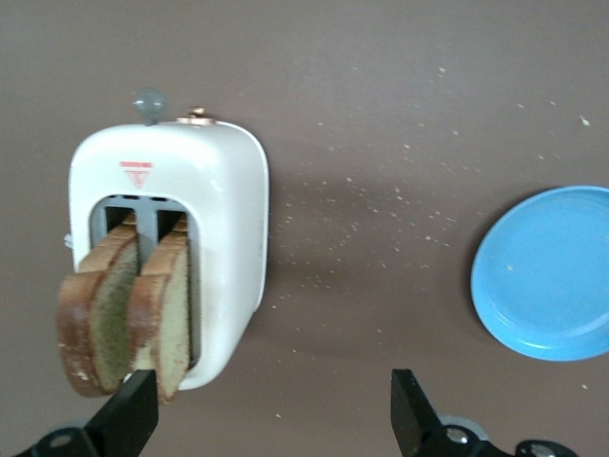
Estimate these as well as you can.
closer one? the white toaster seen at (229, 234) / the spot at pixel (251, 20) the white toaster seen at (229, 234)
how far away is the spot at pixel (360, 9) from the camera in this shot approx. 0.395 m
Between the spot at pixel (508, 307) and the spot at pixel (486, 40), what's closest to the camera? the spot at pixel (486, 40)
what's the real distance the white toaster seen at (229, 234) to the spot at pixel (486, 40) approx. 0.316 m
